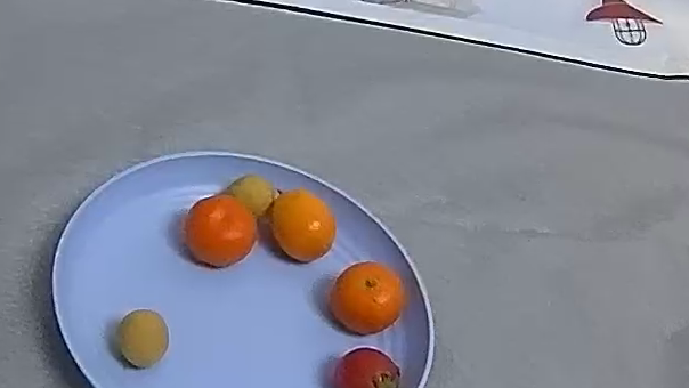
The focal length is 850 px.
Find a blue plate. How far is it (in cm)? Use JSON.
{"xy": [254, 339], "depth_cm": 42.9}
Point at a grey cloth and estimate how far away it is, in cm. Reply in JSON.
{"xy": [654, 317], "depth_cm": 49.4}
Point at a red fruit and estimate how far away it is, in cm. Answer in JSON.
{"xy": [369, 385], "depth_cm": 40.2}
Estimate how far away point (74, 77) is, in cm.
53.6
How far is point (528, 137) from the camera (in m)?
0.582
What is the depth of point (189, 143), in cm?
51.6
